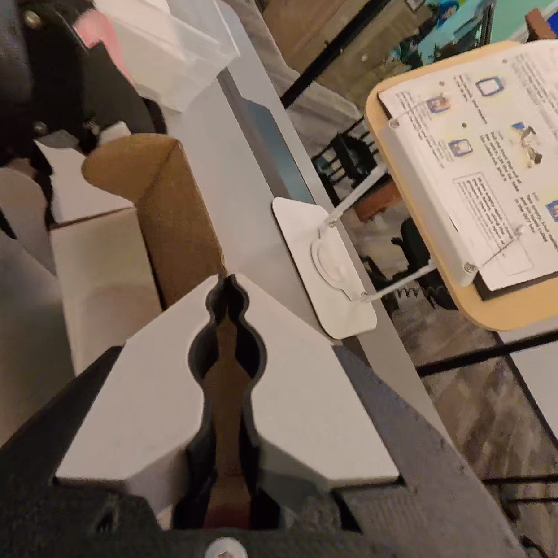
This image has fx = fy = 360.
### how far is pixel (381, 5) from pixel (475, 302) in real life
174.6 cm

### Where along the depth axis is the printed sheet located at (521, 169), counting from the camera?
48.0 cm

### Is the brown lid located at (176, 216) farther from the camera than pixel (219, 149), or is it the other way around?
pixel (219, 149)

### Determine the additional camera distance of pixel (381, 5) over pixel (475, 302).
128.7 cm

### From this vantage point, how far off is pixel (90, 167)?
16.9 cm

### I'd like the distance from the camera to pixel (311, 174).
69.8 cm

